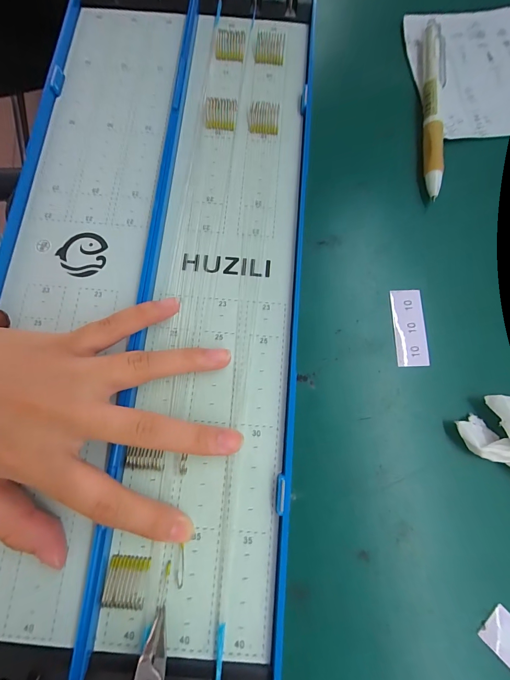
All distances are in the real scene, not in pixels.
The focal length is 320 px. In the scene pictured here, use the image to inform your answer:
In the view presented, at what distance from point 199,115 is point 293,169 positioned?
73 mm

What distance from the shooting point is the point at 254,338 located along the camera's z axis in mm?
181

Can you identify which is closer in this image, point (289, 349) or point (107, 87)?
point (289, 349)

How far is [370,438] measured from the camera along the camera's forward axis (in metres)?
0.174

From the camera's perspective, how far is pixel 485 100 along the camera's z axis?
0.737ft

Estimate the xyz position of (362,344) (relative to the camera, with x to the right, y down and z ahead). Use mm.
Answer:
(63, 3, 186)

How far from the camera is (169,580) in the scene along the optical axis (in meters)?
0.153

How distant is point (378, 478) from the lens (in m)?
0.169

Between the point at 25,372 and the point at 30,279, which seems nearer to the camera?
the point at 25,372

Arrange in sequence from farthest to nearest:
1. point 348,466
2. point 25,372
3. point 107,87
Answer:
point 107,87 → point 348,466 → point 25,372

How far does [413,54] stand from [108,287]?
0.894 ft

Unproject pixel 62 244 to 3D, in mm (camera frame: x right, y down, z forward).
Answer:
(-116, -58, 192)

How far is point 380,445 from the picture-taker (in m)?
0.173

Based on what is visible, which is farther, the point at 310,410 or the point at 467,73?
the point at 467,73

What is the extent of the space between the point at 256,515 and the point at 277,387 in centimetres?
6.5

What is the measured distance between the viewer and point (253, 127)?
0.210 metres

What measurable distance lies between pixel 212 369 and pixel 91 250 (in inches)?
4.17

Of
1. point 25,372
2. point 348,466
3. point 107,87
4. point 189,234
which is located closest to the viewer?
point 25,372

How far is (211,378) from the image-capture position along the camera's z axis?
17.5 centimetres

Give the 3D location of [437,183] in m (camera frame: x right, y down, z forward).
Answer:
(0.114, -0.098, 0.199)

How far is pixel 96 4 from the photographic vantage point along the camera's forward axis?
0.776ft

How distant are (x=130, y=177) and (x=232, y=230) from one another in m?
0.075

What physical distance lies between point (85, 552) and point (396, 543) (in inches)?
6.13
